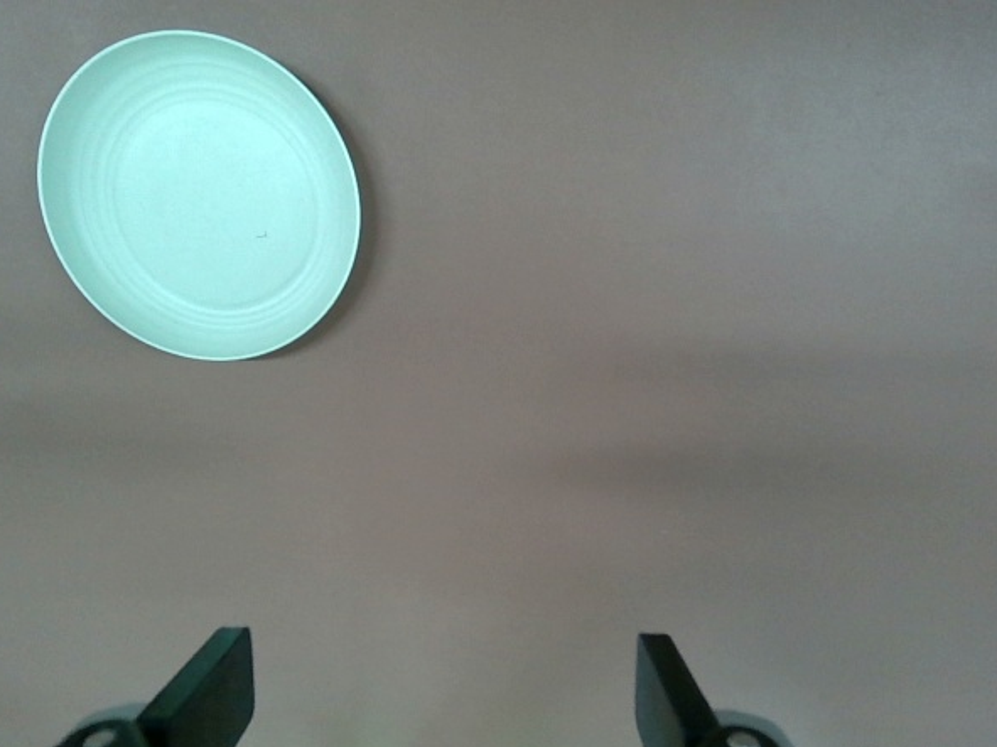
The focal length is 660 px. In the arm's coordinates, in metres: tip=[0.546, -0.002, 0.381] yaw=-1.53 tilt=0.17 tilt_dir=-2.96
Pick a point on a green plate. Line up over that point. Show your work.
Green plate: pixel (199, 193)
Going straight down, the gripper lands at: (463, 350)
Error right in the image ≈ -0.192 m
Error up in the image ≈ 0.123 m
Image right, in the arm's axes = (cos(yaw), sin(yaw)) = (cos(-1.53), sin(-1.53)) = (0.041, -0.999)
Image up, in the arm's axes = (-sin(yaw), cos(yaw)) = (0.999, 0.041)
Move = error right * image right + error up * image up = -0.192 * (0.041, -0.999) + 0.123 * (0.999, 0.041) = (0.115, 0.197) m
Target = tip + move = (0.546, -0.002) + (0.115, 0.197) = (0.661, 0.195) m
Length of the move = sqrt(0.115^2 + 0.197^2) = 0.228 m
Lined up before the move (within 0.02 m)? 0.228 >= 0.02, so no
